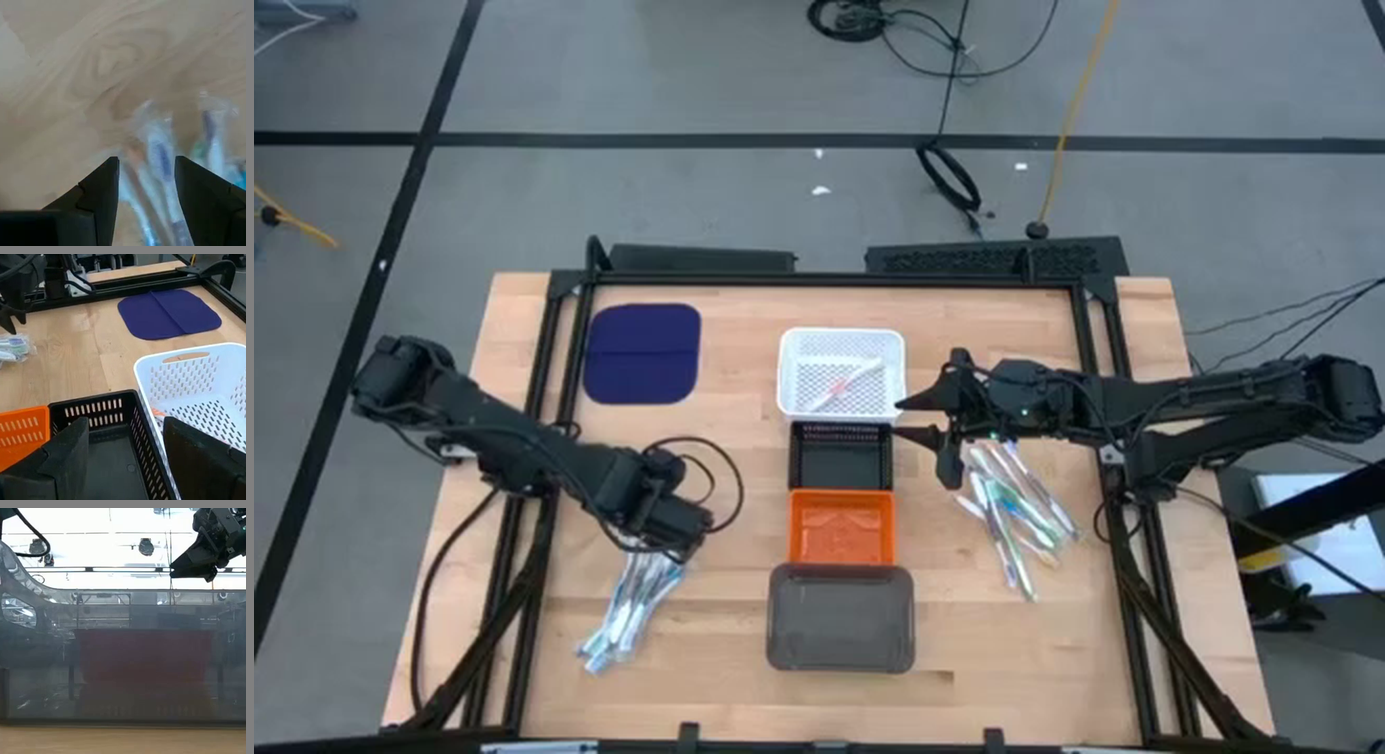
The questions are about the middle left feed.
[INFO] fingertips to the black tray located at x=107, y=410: 20.0 cm.
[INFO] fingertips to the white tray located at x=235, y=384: 27.1 cm.
